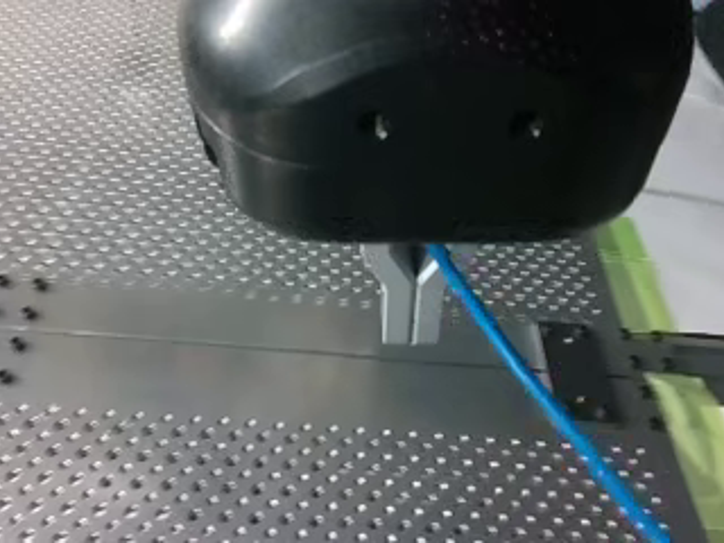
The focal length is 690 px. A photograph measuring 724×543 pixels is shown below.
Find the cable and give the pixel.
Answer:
(555, 408)

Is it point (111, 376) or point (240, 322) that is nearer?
point (111, 376)

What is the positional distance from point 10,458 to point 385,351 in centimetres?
28.1

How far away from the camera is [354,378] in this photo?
0.540 m

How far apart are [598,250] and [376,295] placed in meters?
0.239

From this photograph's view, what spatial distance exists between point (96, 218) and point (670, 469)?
1.713 feet

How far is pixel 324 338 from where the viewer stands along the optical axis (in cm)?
56.3

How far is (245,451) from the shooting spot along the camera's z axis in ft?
1.594

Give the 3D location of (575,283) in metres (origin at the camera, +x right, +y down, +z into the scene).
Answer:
(0.201, 0.012, 0.648)

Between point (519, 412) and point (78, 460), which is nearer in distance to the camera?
point (78, 460)

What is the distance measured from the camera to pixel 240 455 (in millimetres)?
482

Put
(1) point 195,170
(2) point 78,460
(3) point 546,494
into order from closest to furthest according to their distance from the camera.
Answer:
(2) point 78,460
(3) point 546,494
(1) point 195,170

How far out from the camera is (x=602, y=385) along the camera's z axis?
22.27 inches

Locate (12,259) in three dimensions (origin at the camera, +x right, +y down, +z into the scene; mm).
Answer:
(-290, -10, 574)

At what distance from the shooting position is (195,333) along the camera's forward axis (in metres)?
0.548

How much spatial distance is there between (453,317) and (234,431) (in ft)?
0.704

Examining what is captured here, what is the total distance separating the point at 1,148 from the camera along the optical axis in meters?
0.664

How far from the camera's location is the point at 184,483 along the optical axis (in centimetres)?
46.3
